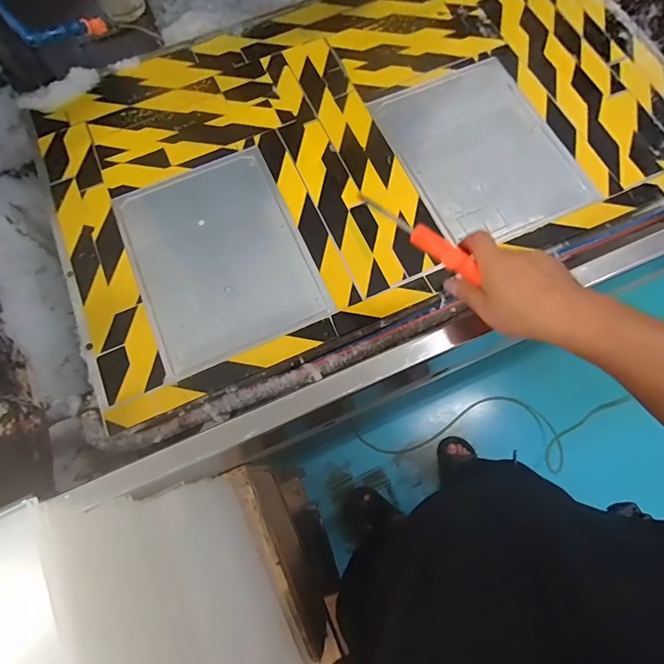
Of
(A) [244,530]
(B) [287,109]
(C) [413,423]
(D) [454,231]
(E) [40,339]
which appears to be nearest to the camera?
(A) [244,530]

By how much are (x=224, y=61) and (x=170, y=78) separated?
3.67 inches

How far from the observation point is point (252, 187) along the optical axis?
24.06 inches

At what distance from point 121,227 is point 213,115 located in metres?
0.236

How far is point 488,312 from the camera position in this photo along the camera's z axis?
1.275 ft

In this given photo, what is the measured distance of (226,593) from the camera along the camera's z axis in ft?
1.320

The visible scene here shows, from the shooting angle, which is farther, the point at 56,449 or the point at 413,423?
the point at 413,423

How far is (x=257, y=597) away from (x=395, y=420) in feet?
2.904

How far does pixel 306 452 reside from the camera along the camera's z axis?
124.0cm

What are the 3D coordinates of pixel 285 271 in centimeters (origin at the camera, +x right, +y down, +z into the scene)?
(-6.5, -8.3, 57.2)

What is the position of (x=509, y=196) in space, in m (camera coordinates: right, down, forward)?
(0.255, -0.194, 0.592)

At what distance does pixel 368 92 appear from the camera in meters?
0.668

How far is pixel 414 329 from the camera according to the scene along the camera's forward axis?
22.09 inches

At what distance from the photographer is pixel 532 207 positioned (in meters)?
0.584

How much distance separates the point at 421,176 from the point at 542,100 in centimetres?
24.4

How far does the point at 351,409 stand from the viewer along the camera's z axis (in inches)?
49.55

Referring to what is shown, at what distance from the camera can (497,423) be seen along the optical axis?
1304 mm

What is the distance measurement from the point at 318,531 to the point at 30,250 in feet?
2.868

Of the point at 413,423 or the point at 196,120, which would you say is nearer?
the point at 196,120

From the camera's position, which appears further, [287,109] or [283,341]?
[287,109]

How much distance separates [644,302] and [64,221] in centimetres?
172.5

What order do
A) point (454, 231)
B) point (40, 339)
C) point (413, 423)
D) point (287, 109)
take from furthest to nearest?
point (413, 423), point (40, 339), point (287, 109), point (454, 231)

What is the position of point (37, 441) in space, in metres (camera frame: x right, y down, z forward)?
(-0.348, 0.130, 0.489)
